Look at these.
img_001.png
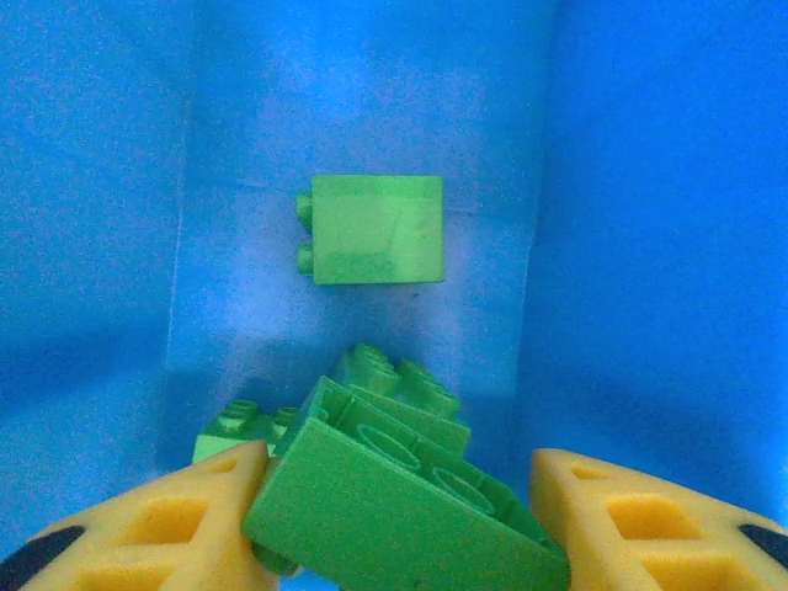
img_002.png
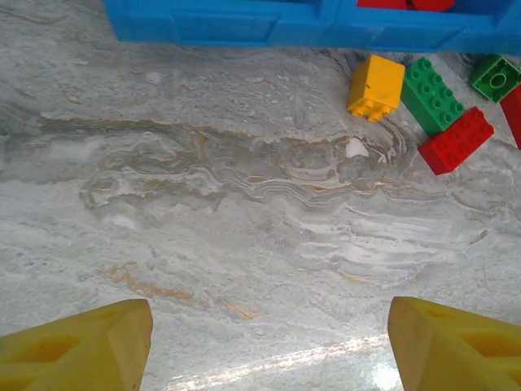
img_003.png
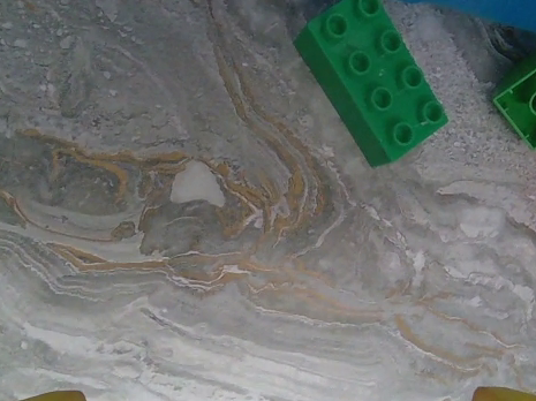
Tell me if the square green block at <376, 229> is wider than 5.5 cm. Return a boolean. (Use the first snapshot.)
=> false
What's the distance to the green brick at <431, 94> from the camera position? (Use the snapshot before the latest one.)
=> around 28.3 cm
